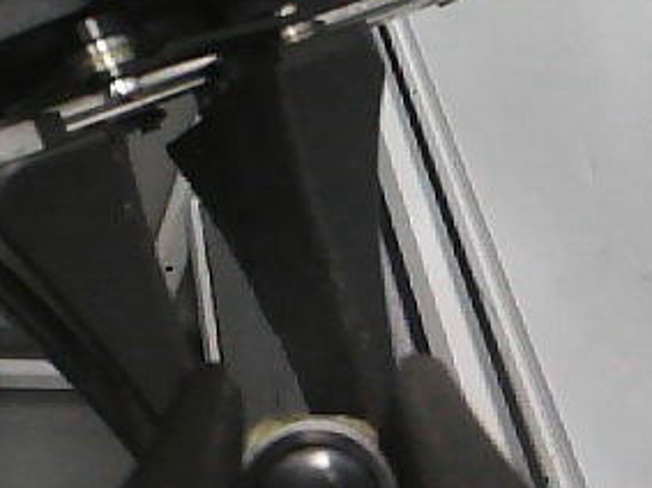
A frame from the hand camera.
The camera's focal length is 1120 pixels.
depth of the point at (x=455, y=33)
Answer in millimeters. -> 560 millimeters
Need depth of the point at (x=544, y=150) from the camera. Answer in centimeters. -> 47.2 centimeters
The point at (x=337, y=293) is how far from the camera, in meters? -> 0.168 meters
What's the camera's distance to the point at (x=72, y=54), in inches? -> 6.3 inches
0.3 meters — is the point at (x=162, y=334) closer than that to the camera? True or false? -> True
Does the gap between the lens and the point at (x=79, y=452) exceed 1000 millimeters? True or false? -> True
